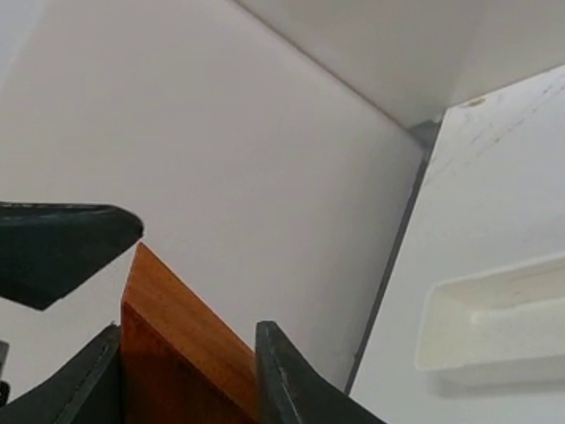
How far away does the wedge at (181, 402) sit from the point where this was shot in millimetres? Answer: 128 millimeters or so.
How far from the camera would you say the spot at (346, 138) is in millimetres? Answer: That's 983 millimeters.
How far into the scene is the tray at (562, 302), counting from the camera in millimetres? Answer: Close to 601 millimeters.
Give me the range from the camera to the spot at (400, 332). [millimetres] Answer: The camera is 775 millimeters from the spot at (400, 332).
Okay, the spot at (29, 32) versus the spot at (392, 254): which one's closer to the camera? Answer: The spot at (29, 32) is in front.
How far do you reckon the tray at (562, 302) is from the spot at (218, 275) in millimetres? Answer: Just about 417 millimeters.
